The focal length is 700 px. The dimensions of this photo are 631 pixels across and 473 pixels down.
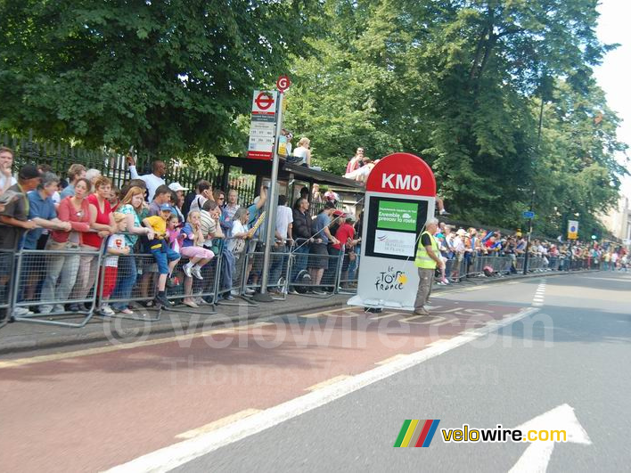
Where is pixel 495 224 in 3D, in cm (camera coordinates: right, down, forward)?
(963, -67, 3716)

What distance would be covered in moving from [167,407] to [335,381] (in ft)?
6.15

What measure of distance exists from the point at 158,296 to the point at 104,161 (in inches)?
149

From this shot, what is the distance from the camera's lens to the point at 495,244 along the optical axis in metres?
31.2

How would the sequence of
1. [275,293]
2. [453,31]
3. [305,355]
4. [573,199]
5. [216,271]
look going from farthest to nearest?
[573,199] > [453,31] > [275,293] > [216,271] > [305,355]

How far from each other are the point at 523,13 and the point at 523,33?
2108mm

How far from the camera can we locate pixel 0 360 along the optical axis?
6766mm

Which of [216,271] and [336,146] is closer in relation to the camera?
[216,271]

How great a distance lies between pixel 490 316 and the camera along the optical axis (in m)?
14.0

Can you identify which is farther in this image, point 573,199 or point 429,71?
point 573,199

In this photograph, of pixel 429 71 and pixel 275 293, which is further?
pixel 429 71

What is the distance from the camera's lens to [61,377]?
249 inches

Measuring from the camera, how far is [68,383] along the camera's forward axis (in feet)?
20.1

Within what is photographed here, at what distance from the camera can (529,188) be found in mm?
35322

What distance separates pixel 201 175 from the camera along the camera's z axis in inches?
595

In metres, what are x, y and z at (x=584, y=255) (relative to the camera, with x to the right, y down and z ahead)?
(24.56, 1.71, 63.45)

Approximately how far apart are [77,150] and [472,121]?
23.4 metres

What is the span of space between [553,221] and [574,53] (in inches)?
1158

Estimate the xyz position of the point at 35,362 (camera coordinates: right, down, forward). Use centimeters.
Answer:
(-270, 121, 681)

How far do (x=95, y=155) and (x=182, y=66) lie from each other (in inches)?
115

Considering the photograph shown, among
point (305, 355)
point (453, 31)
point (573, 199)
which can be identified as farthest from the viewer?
point (573, 199)

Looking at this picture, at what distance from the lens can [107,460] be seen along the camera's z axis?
4.25 metres

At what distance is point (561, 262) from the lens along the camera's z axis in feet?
174
